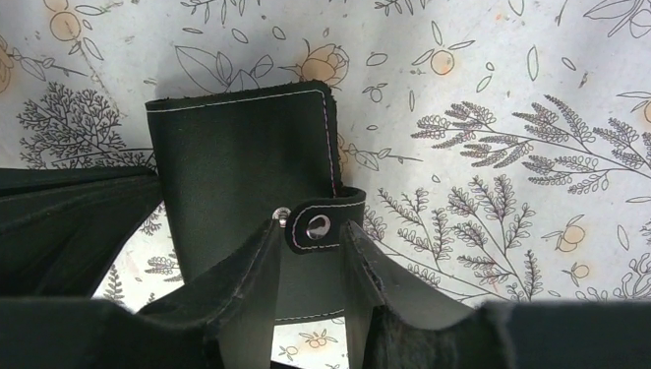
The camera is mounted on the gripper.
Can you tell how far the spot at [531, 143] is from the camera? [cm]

17.8 centimeters or so.

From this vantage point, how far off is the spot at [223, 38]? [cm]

I'd estimate 16.6 centimeters.

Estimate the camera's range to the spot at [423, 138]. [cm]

It's about 17.9 centimeters away.

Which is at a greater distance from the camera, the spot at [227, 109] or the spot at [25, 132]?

The spot at [25, 132] sits farther back.

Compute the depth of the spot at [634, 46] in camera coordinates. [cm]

Its depth is about 16.3 centimeters.

